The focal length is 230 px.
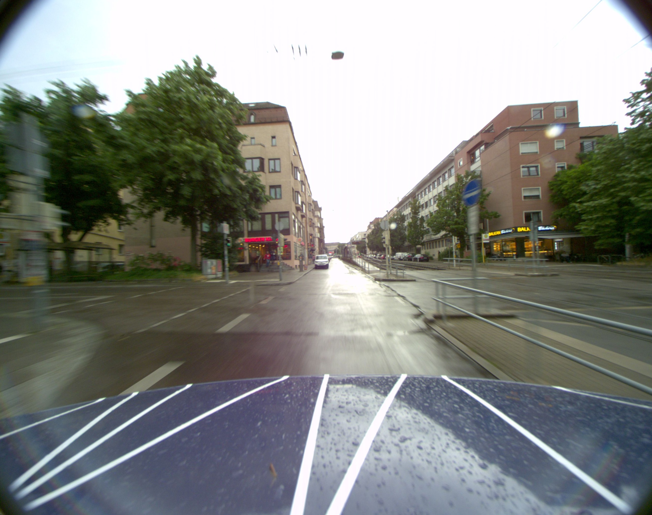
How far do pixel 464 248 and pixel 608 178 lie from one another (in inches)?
628

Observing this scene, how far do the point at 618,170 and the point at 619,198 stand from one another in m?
2.50

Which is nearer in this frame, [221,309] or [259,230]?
[221,309]

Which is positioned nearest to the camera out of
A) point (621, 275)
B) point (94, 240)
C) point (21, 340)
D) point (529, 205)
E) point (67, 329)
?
point (21, 340)

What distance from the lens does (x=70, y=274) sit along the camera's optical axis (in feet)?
53.9

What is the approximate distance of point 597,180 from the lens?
21.9 metres

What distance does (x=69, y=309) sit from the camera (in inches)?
323

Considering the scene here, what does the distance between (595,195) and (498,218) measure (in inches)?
457

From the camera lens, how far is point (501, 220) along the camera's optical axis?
96.7 ft

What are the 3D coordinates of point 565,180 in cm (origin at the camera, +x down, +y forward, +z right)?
(-873, 2521, 2617)

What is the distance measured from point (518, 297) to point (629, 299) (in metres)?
2.78

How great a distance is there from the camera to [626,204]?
1766cm

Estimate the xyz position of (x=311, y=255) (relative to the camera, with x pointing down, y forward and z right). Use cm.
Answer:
(-94, 4761, -323)

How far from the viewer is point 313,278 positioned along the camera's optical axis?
56.1 feet

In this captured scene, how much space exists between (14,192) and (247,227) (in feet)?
74.4

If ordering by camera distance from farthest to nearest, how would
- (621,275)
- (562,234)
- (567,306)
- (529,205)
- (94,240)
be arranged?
(94,240) > (529,205) > (562,234) > (621,275) > (567,306)

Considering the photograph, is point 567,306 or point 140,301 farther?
point 140,301

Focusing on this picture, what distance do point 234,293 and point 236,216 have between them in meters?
9.05

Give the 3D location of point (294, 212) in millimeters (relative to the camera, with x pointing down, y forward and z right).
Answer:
(-5808, 28277, -3993)

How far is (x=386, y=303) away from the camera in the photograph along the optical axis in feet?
26.3

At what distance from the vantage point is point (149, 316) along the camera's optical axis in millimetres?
6800

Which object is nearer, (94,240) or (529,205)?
(529,205)

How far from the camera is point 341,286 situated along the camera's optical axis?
1243 centimetres
